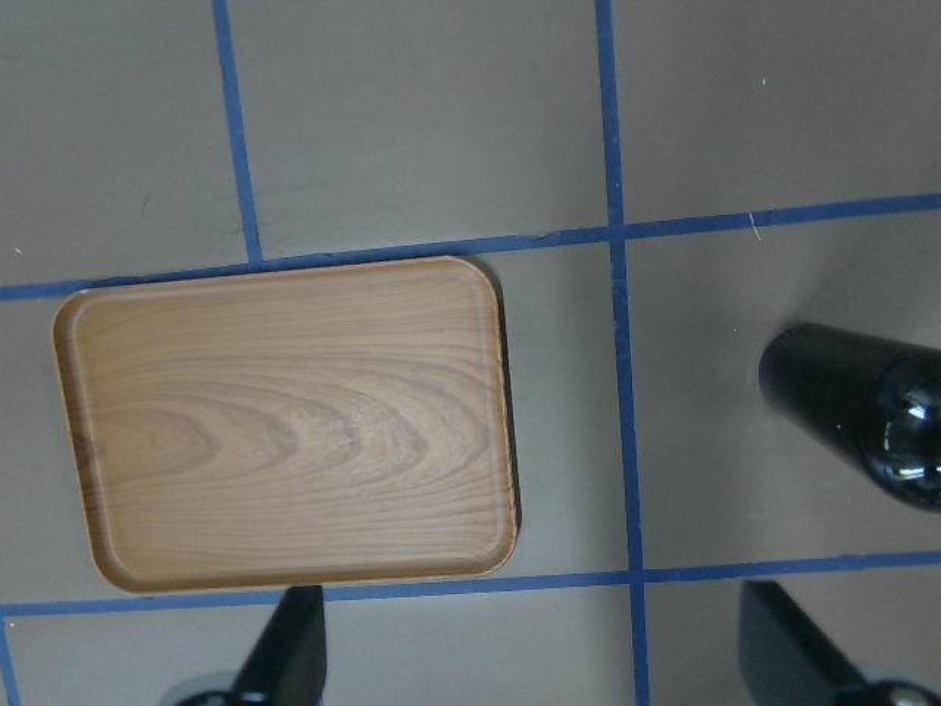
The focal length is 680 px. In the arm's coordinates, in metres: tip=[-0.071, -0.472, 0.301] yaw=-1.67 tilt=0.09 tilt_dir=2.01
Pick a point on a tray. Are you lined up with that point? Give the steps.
Tray: at (283, 427)
Going straight down, the gripper lands at: (526, 371)
Gap right in the image ≈ -0.172 m
Gap up in the image ≈ -0.040 m
Image right, in the arm's axes = (cos(yaw), sin(yaw)) = (cos(-1.67), sin(-1.67)) = (-0.099, -0.995)
Image up, in the arm's axes = (-sin(yaw), cos(yaw)) = (0.995, -0.099)
Move = gap right × image right + gap up × image up = -0.172 × (-0.099, -0.995) + (-0.040) × (0.995, -0.099) = (-0.023, 0.175) m
Target = tip + move = (-0.071, -0.472) + (-0.023, 0.175) = (-0.094, -0.297) m
Distance to move = √((-0.023)² + 0.175²) = 0.177 m
Lined up (within 0.02 m)? 0.177 ≥ 0.02, so no
